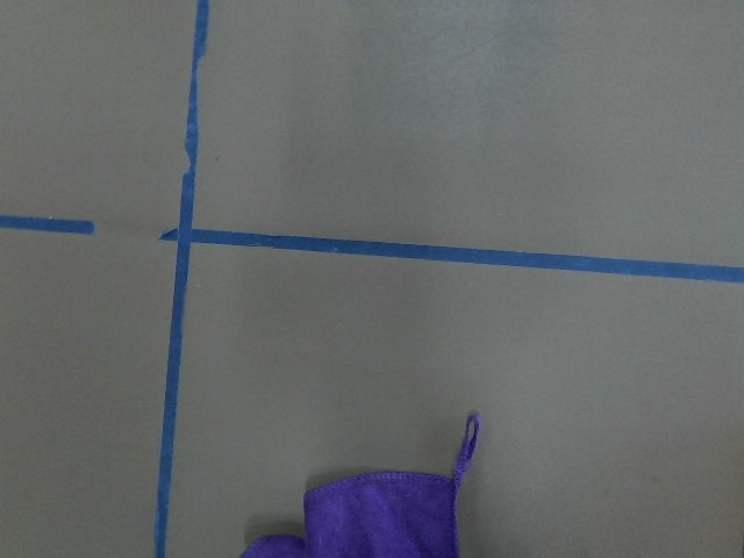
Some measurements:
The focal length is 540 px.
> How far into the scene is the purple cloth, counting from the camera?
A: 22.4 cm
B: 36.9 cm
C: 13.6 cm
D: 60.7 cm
B
